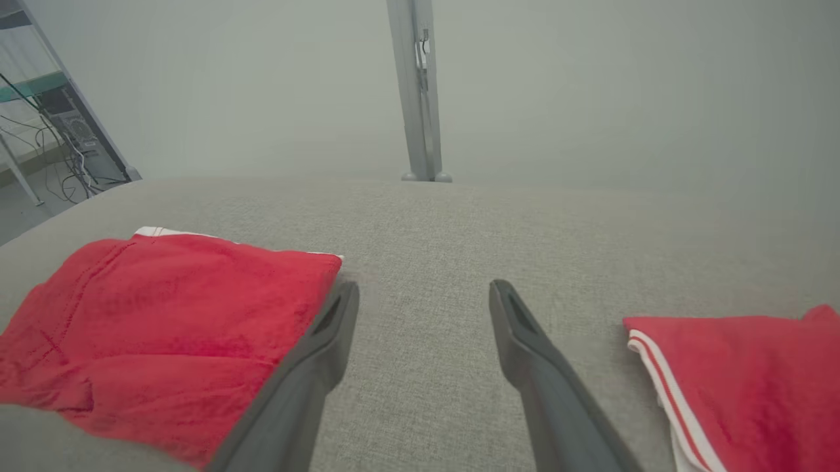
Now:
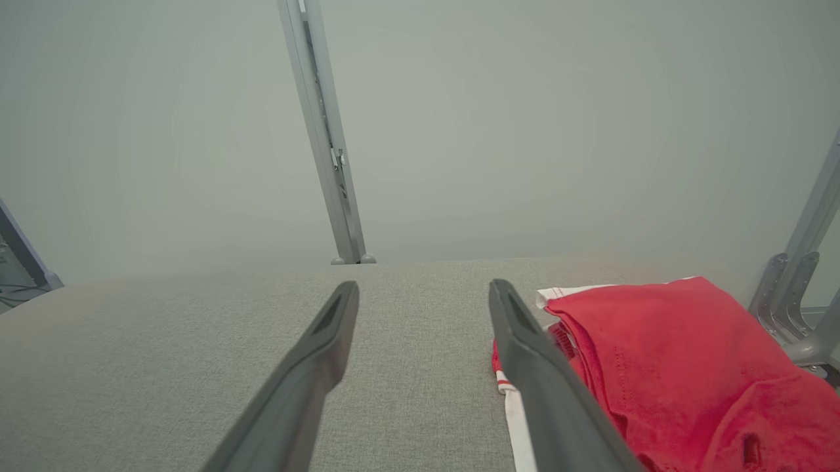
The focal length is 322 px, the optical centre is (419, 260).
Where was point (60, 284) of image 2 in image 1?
[139, 177]
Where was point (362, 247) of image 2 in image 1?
[438, 164]
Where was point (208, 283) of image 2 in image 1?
[268, 190]
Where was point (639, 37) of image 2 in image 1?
out of view
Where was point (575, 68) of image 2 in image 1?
out of view
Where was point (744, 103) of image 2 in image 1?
out of view
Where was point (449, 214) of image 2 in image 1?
[554, 127]
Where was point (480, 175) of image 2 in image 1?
[609, 74]
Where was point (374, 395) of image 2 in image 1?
[468, 372]
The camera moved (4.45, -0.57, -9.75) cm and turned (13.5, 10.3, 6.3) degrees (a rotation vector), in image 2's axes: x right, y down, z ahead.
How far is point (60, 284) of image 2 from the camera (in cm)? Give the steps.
In image 1: (139, 177)
Lens distortion: too large to triangulate
Depth ≈ 97.3 cm
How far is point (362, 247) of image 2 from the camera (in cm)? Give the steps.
In image 1: (438, 164)
Lens distortion: small
Corrected for the turn = (438, 164) rotated by (-13.5, -10.3, -6.3) degrees = (374, 244)
Disparity in x = 374 − 362 = 12 px
Pixels from centre = 374 − 419 = -45 px
Depth = (focal length × move right − pixels from centre × move ahead) ÷ disparity = (322 × 4.45 − (-45) × (-9.75)) ÷ 12 = (1432.9 − 438.75) ÷ 12 = 994.15 ÷ 12 = 82.8 cm
